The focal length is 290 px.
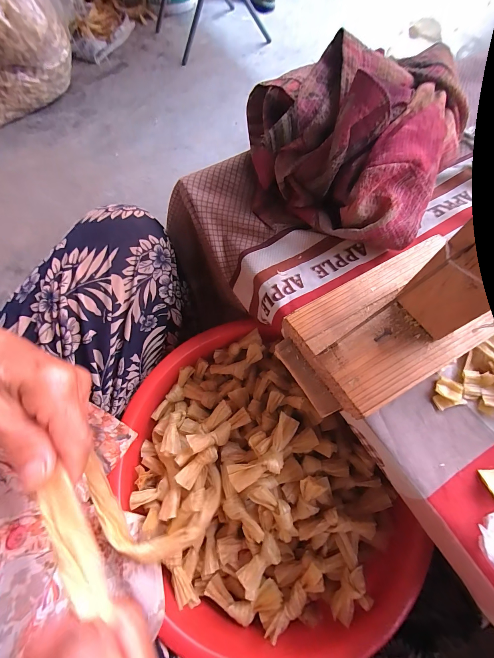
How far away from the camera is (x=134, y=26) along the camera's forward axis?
131.8 centimetres

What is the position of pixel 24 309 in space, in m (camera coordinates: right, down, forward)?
(-0.201, -0.018, 0.259)

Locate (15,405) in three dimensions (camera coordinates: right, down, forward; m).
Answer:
(-0.129, 0.043, 0.160)

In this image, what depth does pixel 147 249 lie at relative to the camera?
11.54 inches

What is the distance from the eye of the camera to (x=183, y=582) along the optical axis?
10.84 inches

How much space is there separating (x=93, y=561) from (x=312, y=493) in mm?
187

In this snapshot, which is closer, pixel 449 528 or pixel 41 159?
pixel 449 528

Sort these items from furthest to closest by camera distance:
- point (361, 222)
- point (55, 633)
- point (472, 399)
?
point (361, 222), point (472, 399), point (55, 633)

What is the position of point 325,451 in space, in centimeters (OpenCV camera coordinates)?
(7.7, 12.0, 28.0)

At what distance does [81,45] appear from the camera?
1.119 meters

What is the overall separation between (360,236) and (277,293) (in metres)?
0.090

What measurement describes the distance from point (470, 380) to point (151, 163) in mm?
977

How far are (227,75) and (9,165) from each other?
0.849 metres

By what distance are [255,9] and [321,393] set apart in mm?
1804

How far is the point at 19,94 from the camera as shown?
952mm

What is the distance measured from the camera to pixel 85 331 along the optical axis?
0.273 m

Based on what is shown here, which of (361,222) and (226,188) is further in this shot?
(226,188)

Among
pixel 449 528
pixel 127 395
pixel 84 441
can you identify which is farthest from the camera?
pixel 127 395

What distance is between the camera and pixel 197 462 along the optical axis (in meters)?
0.290

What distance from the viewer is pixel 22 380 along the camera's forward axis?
15.8 cm

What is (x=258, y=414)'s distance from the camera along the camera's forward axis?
31.5 centimetres

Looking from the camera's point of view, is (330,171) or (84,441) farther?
(330,171)

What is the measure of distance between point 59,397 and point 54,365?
0.020 meters
